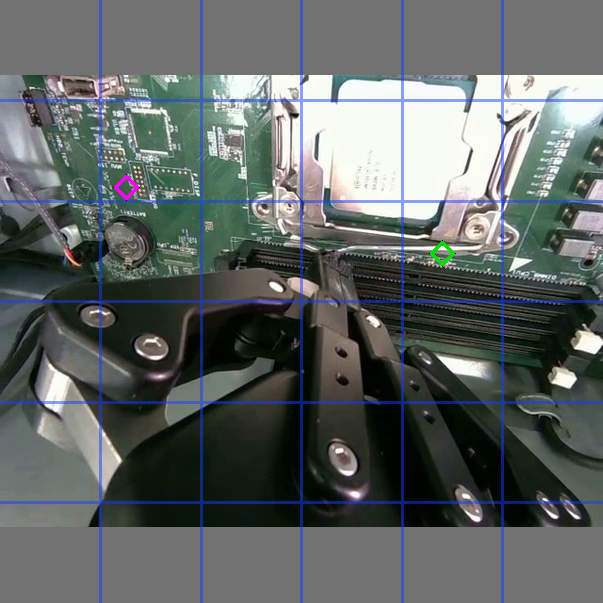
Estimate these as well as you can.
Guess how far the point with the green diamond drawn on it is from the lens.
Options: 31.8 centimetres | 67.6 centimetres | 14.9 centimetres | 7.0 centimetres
14.9 centimetres
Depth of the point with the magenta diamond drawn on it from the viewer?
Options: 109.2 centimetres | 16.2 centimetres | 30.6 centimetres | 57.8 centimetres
16.2 centimetres
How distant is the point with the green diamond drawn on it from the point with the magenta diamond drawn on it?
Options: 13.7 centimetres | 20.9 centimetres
13.7 centimetres
